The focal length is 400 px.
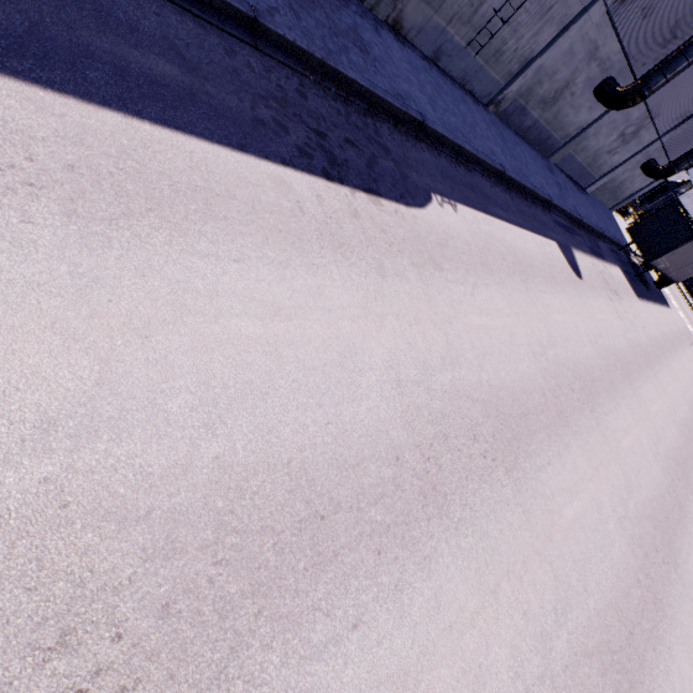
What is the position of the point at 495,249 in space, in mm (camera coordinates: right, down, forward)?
(3951, -2563, 10296)

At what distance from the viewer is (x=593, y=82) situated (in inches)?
713

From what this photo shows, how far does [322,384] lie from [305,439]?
27.8 inches

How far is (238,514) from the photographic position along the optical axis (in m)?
3.26

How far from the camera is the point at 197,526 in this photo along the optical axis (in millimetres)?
3036

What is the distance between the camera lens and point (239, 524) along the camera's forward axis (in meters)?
3.23

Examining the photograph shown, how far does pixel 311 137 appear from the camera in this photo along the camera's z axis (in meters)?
6.70

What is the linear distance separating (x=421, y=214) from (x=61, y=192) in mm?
6333

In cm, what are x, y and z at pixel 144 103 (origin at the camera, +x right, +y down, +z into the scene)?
(-230, -278, 463)

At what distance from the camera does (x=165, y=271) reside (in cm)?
383

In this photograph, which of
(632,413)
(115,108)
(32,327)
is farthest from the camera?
(632,413)

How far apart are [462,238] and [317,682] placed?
27.7ft

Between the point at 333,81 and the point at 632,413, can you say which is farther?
the point at 632,413

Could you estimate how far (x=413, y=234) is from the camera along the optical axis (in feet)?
24.9

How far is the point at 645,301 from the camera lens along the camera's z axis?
24919 millimetres

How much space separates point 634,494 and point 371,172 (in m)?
9.30

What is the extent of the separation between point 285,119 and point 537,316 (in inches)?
298

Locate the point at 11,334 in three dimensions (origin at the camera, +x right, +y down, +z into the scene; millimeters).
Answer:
(-2321, -81, 2855)

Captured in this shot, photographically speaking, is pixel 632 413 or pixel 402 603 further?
pixel 632 413

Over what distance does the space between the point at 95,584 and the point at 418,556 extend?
2.98 m

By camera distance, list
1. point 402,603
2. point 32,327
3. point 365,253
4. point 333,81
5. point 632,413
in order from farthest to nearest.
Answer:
point 632,413 > point 333,81 > point 365,253 > point 402,603 > point 32,327

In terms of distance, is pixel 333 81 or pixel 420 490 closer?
pixel 420 490

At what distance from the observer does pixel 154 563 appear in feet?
9.09
